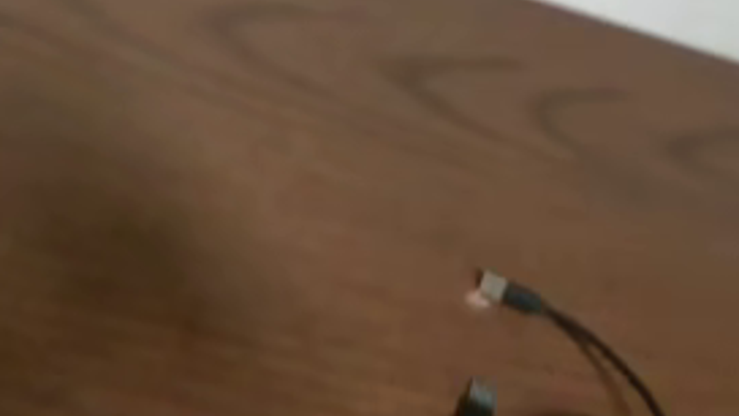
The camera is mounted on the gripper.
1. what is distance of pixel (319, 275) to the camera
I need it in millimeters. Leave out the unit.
424
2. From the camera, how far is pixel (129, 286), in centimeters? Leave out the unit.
38.4
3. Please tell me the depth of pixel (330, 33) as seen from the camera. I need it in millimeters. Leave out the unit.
511
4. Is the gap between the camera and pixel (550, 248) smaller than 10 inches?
No
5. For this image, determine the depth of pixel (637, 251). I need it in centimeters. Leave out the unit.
51.6
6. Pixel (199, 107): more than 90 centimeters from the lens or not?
No
